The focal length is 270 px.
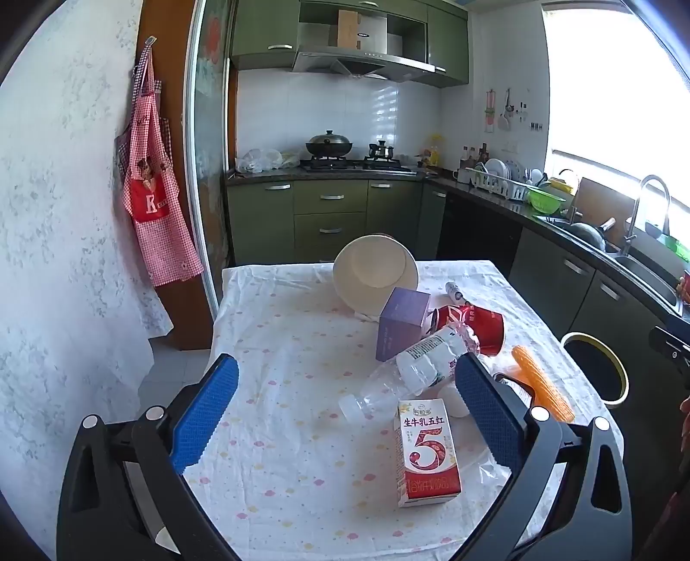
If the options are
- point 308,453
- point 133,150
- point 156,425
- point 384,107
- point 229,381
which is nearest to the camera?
point 156,425

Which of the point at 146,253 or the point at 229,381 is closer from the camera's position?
the point at 229,381

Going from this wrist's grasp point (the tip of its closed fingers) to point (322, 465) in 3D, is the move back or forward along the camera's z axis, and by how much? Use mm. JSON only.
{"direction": "forward", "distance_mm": 93}

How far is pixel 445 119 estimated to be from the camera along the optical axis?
183.0 centimetres

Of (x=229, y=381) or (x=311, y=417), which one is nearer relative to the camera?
(x=229, y=381)

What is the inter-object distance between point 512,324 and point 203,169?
49.74 inches

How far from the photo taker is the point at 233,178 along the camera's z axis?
1.361 metres

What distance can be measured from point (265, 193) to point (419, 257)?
1.126 meters

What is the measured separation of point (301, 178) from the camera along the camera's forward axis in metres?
1.467

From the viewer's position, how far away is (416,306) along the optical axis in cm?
33.5

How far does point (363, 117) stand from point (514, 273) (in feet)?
5.264

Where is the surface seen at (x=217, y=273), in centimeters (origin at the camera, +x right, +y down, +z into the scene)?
(-62.6, -5.7, 123.2)

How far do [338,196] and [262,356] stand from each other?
1381 mm

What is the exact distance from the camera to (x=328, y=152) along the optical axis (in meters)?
1.597

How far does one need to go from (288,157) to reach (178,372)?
5.075 feet

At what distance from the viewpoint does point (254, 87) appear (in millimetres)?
1490

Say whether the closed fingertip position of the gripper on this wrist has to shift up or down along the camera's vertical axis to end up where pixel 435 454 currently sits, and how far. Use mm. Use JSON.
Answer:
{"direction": "down", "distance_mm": 123}

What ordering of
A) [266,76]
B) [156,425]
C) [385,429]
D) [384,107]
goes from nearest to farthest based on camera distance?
[156,425], [385,429], [266,76], [384,107]

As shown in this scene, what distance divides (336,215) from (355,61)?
1.113 meters

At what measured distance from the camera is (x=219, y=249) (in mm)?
1303

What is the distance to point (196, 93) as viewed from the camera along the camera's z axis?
75.8 centimetres

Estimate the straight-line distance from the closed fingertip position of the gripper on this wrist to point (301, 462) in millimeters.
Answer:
178

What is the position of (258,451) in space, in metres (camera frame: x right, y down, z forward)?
(-0.088, 0.175, 0.229)

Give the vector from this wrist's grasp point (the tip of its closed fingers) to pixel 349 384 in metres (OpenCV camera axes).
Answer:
(0.008, 0.091, 0.189)

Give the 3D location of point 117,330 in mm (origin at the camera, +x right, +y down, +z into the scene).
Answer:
(-782, 160, 665)

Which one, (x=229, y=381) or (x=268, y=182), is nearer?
(x=229, y=381)

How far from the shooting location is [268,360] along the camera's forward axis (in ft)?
1.128
